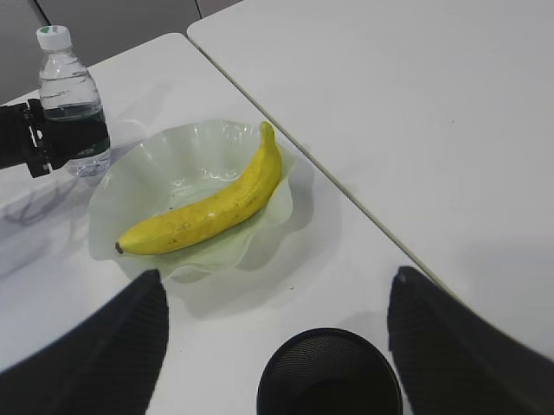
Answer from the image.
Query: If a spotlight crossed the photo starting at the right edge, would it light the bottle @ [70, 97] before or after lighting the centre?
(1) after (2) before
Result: 1
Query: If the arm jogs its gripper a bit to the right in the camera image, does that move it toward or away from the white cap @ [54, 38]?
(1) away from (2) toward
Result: 1
